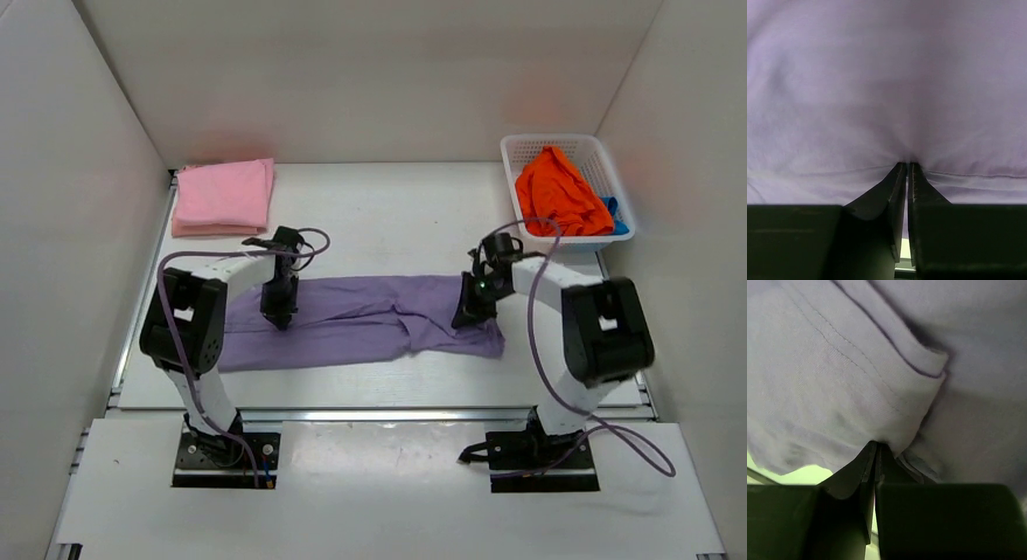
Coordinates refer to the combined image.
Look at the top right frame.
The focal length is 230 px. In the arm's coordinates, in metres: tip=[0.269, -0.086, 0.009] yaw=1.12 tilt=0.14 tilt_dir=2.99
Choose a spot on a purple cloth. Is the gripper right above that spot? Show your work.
Purple cloth: pixel (908, 117)
Spot straight below the gripper: (907, 167)
Offset right in the picture: about 0.002 m
Offset up in the picture: about 0.042 m
Picture right, in the arm's axes = (cos(yaw), sin(yaw)) = (cos(1.12), sin(1.12)) = (0.436, 0.900)
Picture up, in the arm's axes = (-sin(yaw), cos(yaw)) = (-0.900, 0.436)
Move = offset right * picture right + offset up * picture up = 0.002 * (0.436, 0.900) + 0.042 * (-0.900, 0.436) = (-0.037, 0.020) m
New position = tip + move = (0.269, -0.086) + (-0.037, 0.020) = (0.232, -0.066) m
Distance to move = sqrt((-0.037)^2 + 0.020^2) = 0.042 m
Lined up (within 0.02 m)? 0.042 >= 0.02, so no
